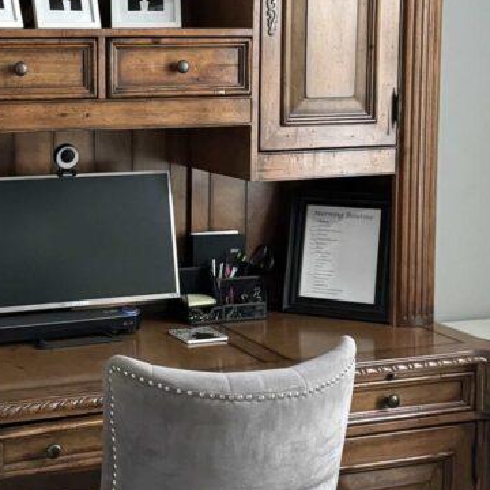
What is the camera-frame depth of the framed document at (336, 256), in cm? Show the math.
Opposite edges: (337, 193), (337, 317)
Actual span across the line of sight ≈ 32.6 cm
Apparent span = 317 − 193 = 124 px
Focal length ≈ 1210 px
Depth = focal length × actual span ÷ apparent span = 1210 × 32.6 ÷ 124 = 318.1 cm
